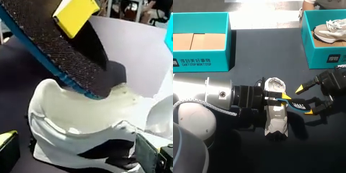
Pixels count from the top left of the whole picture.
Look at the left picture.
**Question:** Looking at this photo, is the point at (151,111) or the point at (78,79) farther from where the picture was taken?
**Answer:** The point at (151,111).

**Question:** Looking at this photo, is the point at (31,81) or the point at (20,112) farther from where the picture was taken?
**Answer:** The point at (31,81).

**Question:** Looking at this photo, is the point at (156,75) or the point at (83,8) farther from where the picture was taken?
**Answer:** The point at (156,75).

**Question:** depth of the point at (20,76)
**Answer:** 39.1 cm.

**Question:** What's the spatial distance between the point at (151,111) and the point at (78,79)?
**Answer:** 8.7 cm.

